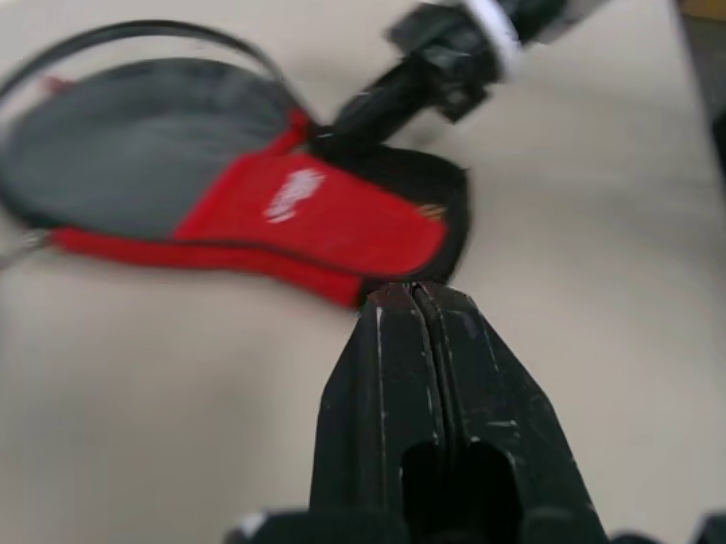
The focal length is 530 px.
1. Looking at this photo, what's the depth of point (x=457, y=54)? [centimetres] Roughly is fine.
Around 25 cm.
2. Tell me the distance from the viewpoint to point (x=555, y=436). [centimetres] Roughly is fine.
Around 6 cm.
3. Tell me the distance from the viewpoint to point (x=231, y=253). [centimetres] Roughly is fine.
Around 25 cm.
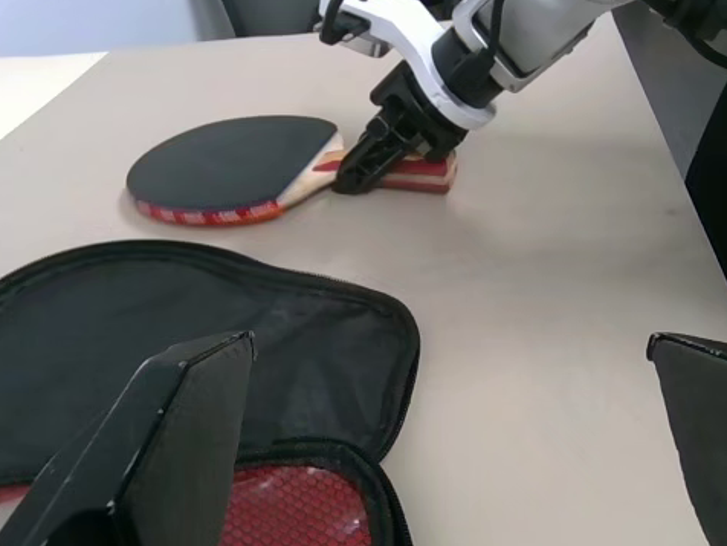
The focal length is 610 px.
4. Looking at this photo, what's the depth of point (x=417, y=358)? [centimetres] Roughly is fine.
Around 29 cm.
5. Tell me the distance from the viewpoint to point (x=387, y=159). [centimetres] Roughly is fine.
Around 39 cm.
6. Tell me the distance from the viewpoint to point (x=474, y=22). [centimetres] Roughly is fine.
Around 32 cm.
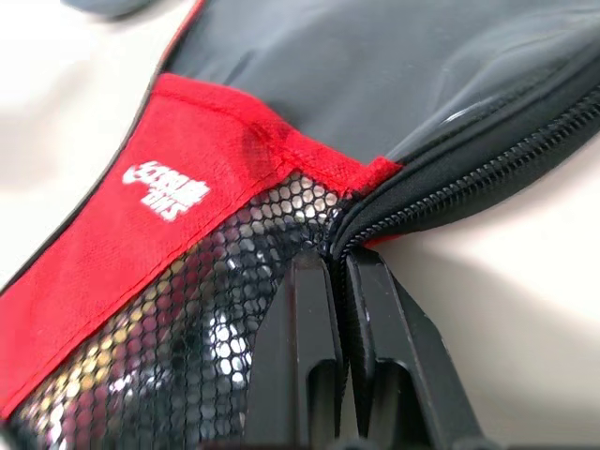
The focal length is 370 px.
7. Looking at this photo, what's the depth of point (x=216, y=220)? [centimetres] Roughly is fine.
Around 11 cm.
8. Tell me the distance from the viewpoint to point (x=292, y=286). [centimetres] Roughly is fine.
Around 7 cm.
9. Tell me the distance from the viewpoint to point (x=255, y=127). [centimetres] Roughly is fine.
Around 12 cm.
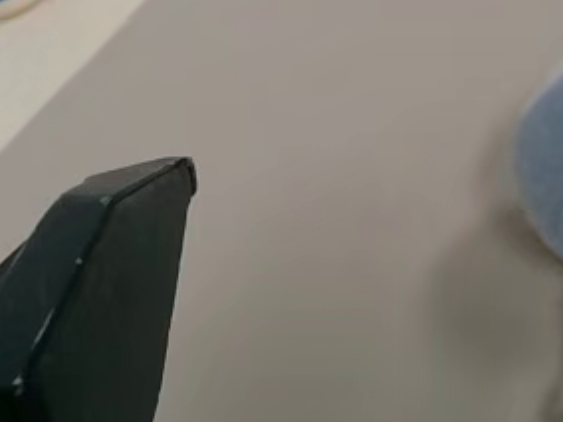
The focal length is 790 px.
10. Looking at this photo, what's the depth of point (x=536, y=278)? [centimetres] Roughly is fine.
Around 25 cm.
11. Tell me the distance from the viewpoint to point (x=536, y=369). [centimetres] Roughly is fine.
Around 23 cm.
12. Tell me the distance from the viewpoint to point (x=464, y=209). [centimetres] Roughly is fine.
Around 28 cm.
